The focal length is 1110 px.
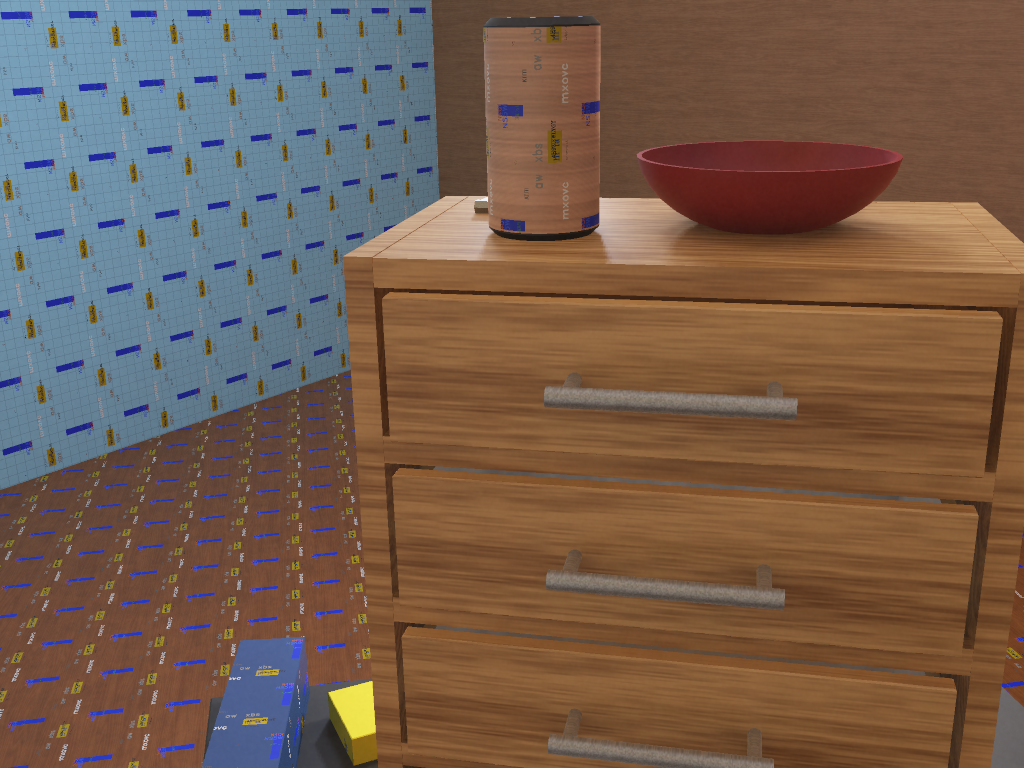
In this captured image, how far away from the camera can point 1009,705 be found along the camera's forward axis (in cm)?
109.7

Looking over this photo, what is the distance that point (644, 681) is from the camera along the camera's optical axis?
0.63m

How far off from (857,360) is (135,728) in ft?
8.17

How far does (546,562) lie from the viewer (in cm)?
62.4

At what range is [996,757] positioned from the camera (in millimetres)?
1021

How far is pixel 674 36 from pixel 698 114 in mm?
332

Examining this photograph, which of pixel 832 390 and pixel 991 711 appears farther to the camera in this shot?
pixel 991 711

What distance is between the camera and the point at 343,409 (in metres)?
4.78

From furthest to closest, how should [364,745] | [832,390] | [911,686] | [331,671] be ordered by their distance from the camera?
[331,671] → [364,745] → [911,686] → [832,390]

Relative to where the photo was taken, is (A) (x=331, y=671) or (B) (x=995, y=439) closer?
(B) (x=995, y=439)

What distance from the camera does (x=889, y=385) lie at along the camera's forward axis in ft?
1.81

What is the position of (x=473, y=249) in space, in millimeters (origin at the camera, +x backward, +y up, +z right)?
(-617, 75, -21)

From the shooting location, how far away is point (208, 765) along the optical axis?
927mm

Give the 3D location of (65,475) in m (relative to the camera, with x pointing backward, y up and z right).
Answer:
(-4.138, -0.341, -1.666)

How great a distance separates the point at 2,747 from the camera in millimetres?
2583

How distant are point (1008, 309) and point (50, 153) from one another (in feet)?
12.97

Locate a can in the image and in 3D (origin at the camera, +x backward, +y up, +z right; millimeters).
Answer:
(543, 126), at (-612, 142, 17)

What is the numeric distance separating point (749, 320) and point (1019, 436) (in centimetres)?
14.8
